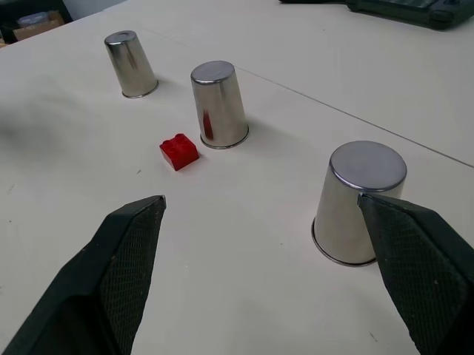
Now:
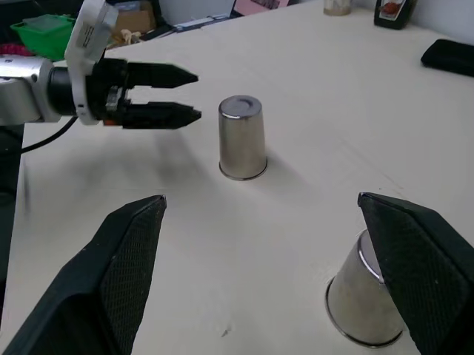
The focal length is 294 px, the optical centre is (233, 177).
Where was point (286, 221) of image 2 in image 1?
[181, 113]
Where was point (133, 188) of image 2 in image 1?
[61, 123]
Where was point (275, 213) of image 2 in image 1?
[173, 110]
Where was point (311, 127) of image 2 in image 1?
[200, 55]
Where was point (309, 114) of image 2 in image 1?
[199, 47]
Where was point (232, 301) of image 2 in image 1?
[143, 162]
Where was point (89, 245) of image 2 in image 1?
on the gripper
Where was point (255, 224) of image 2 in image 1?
[158, 120]
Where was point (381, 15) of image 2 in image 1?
out of view
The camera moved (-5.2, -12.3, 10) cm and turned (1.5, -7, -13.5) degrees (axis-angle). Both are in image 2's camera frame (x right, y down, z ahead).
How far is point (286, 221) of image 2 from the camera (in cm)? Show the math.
Match in image 1: (181, 113)
Lens distortion: small
Without the rotation = (181, 113) rotated by (-1.5, 7, 13.5) degrees = (232, 116)
Parallax in y = 116 - 221 = -105 px
Pixels from centre = 116 - 177 = -61 px
Depth = (focal length · move down - pixels from centre · move ahead) / parallax = (294 · (-12.3) - (-61) · 10) / (-105) = (-3616.2 - (-610)) / (-105) = -3006.2 / (-105) = 28.6 cm
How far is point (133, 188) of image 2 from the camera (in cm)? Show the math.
Match in image 1: (61, 123)
Lens distortion: small
Without the rotation = (61, 123) rotated by (-1.5, 7, 13.5) degrees = (122, 102)
Parallax in y = 102 - 188 = -86 px
Pixels from centre = 102 - 177 = -75 px
Depth = (focal length · move down - pixels from centre · move ahead) / parallax = (294 · (-12.3) - (-75) · 10) / (-86) = (-3616.2 - (-750)) / (-86) = -2866.2 / (-86) = 33.3 cm
